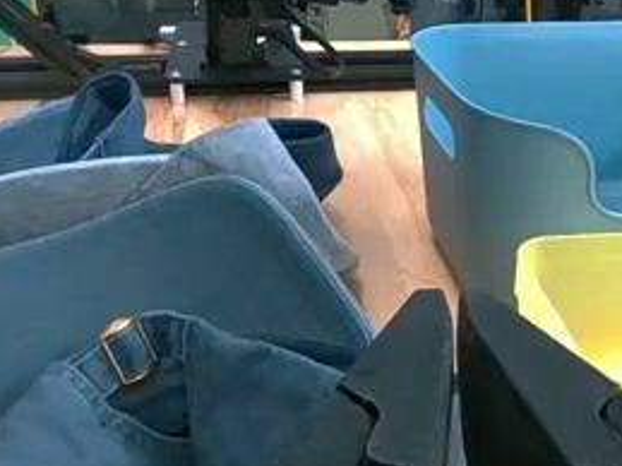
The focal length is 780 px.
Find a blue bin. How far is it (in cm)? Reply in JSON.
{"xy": [606, 126], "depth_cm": 54.0}
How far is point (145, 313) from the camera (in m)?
0.28
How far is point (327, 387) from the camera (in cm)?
23.9
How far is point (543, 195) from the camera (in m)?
0.35
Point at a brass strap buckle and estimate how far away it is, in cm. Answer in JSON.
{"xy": [126, 325], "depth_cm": 27.1}
